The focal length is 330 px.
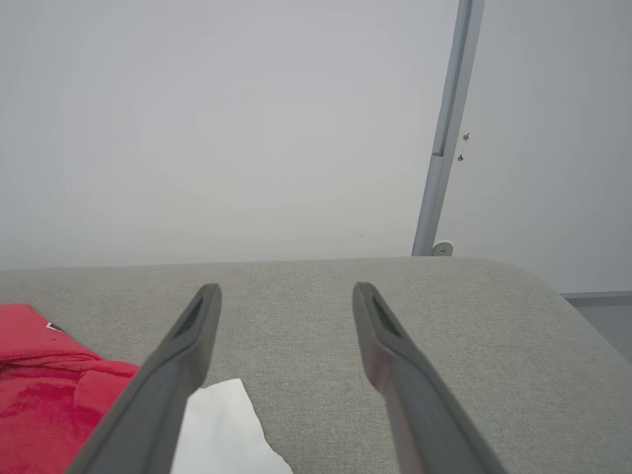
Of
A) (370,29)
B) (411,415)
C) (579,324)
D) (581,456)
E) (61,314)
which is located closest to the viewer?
(411,415)

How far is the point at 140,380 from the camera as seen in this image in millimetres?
75

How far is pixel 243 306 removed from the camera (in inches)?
15.15

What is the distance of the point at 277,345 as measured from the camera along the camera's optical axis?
1.097 ft

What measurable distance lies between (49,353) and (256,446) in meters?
0.21

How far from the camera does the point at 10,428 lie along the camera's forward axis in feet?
0.77

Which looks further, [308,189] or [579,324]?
[308,189]

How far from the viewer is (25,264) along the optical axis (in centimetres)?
58.7

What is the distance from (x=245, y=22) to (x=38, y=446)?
1.800 feet

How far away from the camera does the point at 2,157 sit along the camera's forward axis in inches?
19.46

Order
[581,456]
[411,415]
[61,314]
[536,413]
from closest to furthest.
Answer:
[411,415]
[581,456]
[536,413]
[61,314]

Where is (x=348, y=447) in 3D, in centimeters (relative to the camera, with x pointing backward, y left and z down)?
(-25.6, -2.5, 16.3)

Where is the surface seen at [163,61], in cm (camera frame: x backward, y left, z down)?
(-47.2, 23.0, -26.7)

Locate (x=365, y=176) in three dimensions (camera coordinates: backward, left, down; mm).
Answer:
(-606, -89, -110)

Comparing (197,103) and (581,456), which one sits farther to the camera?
(197,103)

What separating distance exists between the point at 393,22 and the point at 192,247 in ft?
1.68

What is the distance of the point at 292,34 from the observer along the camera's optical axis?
48.5 cm

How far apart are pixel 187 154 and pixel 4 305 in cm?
33.5

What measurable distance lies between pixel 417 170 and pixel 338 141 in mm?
157

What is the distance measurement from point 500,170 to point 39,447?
0.81m

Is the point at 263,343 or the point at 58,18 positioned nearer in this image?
the point at 263,343

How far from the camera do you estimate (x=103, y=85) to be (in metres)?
0.47

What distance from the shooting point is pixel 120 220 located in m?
0.58
